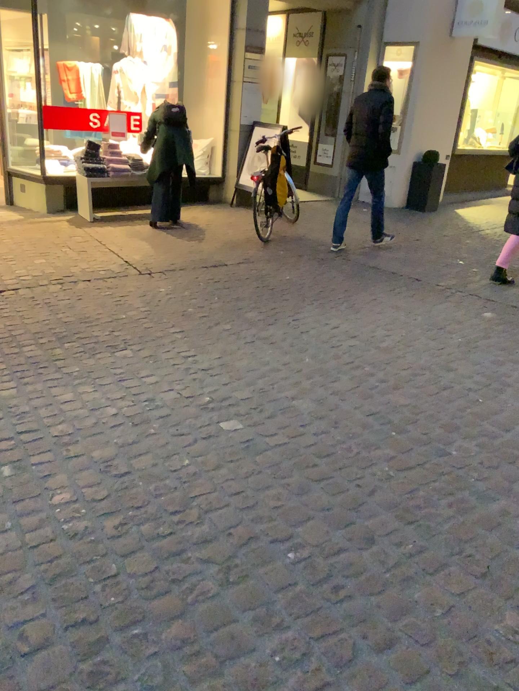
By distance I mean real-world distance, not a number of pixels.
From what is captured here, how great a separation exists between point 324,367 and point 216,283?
6.01 feet

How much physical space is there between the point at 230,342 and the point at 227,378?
53 cm

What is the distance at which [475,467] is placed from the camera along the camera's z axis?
228cm

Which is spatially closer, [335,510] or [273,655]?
[273,655]

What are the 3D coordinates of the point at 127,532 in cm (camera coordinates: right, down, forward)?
(-43, 63, 185)

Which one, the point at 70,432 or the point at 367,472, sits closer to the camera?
the point at 367,472

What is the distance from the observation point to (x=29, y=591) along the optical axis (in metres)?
1.60

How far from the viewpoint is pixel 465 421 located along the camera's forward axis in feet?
8.68

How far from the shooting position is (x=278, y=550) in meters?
1.78

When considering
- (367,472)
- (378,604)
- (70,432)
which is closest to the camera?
(378,604)

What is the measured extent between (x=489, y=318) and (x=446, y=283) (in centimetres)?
93

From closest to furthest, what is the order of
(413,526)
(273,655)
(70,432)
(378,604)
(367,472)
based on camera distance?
(273,655), (378,604), (413,526), (367,472), (70,432)

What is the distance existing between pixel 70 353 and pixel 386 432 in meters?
1.86

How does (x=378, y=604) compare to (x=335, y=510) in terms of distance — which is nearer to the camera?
(x=378, y=604)

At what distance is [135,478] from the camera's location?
7.04 feet

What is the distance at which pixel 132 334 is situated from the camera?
11.9 ft

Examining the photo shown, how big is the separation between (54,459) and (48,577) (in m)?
0.67

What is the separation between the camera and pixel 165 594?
63.2 inches

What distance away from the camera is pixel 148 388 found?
2.88m

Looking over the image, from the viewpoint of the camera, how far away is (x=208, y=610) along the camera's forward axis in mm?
1554

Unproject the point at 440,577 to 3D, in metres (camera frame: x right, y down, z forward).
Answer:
(0.54, 0.71, 1.70)

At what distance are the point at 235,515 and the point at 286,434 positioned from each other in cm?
61

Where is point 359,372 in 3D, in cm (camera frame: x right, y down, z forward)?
(56, 19, 316)
